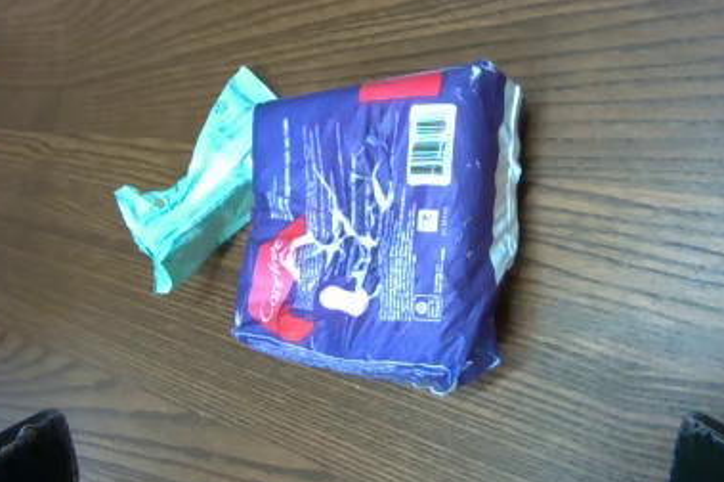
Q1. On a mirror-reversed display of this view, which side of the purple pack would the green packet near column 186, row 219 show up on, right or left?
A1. Right

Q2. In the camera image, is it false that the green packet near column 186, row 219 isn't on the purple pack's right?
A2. No

